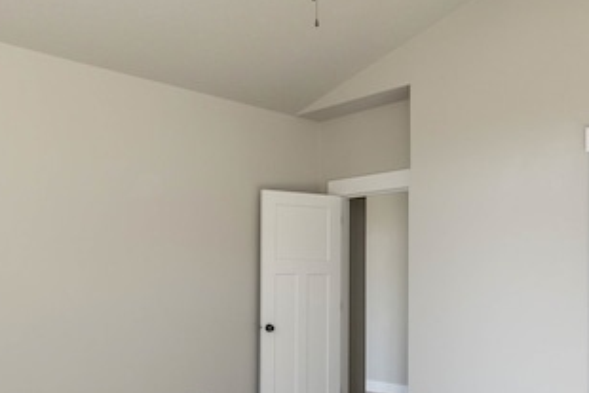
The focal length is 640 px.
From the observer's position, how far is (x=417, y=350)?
4.52 meters

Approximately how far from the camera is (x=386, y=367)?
23.9 ft

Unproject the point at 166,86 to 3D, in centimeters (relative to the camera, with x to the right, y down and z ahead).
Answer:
(-96, -81, 497)

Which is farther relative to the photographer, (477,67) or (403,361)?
(403,361)

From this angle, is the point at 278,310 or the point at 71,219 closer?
the point at 71,219

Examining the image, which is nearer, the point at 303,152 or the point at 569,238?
the point at 569,238

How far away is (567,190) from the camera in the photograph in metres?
3.84

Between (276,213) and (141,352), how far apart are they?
5.22 ft

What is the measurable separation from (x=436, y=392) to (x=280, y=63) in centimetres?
263

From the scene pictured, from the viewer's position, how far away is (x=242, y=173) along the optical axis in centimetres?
540

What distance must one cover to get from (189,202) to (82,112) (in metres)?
1.02

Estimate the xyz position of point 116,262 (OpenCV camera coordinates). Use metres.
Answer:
(-1.25, 0.48, 4.53)

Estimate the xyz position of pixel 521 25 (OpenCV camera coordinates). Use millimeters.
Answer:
(1443, -1069, 4199)

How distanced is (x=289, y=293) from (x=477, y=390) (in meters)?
1.84

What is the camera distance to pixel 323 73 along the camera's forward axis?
16.7 ft

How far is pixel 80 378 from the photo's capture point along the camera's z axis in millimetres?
4268

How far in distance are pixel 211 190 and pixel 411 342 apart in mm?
1963

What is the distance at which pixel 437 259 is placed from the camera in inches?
176

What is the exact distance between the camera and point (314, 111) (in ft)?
18.4

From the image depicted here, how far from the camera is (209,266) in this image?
5.08 meters

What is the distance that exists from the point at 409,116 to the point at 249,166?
1369mm

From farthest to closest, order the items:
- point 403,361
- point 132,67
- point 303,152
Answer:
point 403,361 → point 303,152 → point 132,67

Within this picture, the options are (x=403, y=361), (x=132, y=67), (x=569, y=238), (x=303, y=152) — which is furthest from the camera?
(x=403, y=361)
